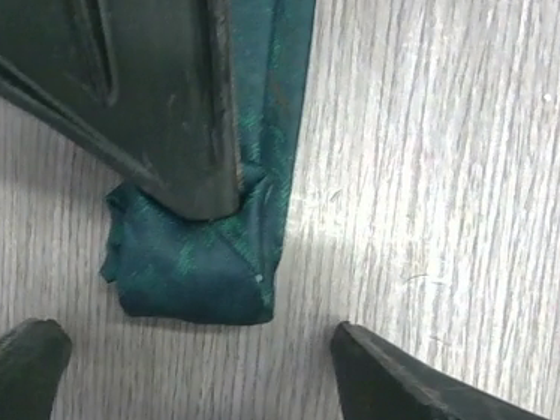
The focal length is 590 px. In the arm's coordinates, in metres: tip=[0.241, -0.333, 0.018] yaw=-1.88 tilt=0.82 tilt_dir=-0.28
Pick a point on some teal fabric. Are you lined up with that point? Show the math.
Teal fabric: pixel (199, 272)
Going straight down, the gripper lands at: (196, 334)
Gap right in the image ~ 0.002 m
Gap up in the image ~ 0.017 m
Image right, in the arm's axes = (cos(yaw), sin(yaw)) = (cos(-1.88), sin(-1.88)) = (-0.304, -0.953)
Image up, in the arm's axes = (-sin(yaw), cos(yaw)) = (0.953, -0.304)
Move = gap right * image right + gap up * image up = 0.002 * (-0.304, -0.953) + 0.017 * (0.953, -0.304) = (0.016, -0.007) m
Goal = tip + move = (0.241, -0.333) + (0.016, -0.007) = (0.257, -0.340) m
Length of the move = sqrt(0.016**2 + (-0.007)**2) = 0.017 m
Lined up (within 0.02 m)? 0.017 < 0.02, so yes
